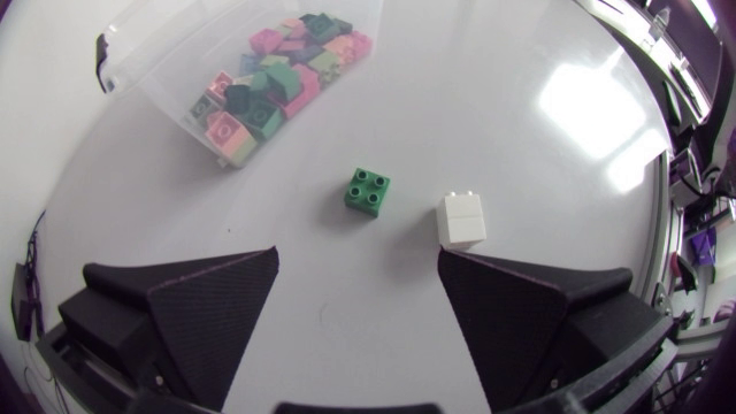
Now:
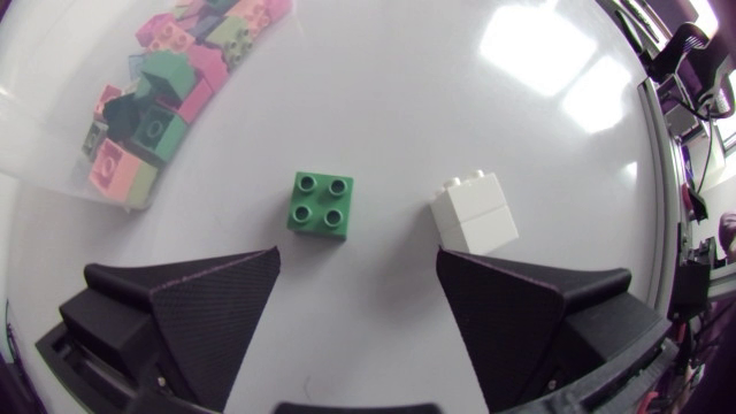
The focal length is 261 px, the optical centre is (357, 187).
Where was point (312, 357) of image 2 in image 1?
[333, 289]
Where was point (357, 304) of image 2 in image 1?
[373, 259]
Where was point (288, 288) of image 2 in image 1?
[330, 240]
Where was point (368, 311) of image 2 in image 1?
[379, 266]
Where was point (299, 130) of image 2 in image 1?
[363, 143]
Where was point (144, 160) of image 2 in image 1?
[251, 134]
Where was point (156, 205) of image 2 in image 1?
[249, 167]
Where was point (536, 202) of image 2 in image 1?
[516, 228]
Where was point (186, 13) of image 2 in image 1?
[292, 35]
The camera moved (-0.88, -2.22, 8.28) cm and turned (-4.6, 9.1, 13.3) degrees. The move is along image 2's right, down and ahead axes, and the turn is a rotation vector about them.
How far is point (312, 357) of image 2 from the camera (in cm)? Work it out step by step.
In image 1: (333, 289)
Lens distortion: too large to triangulate
Depth: about 12.5 cm
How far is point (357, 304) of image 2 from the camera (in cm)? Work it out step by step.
In image 1: (373, 259)
Lens distortion: too large to triangulate
Depth: about 13.6 cm
